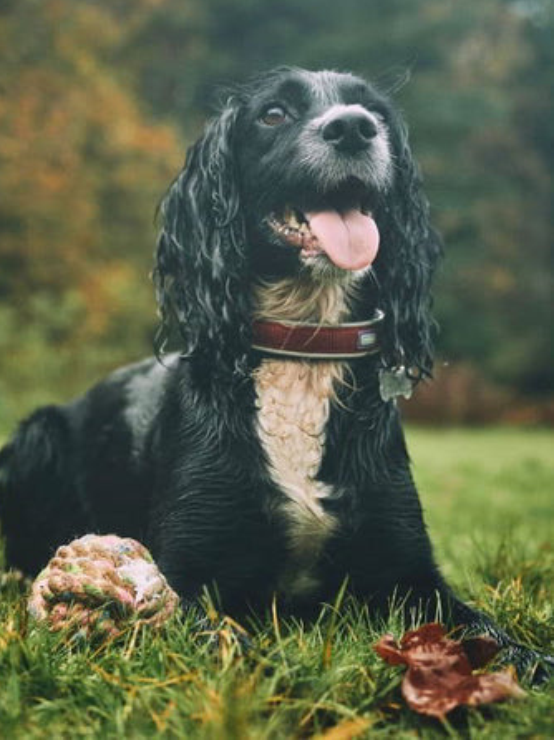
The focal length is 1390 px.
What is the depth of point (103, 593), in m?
0.931
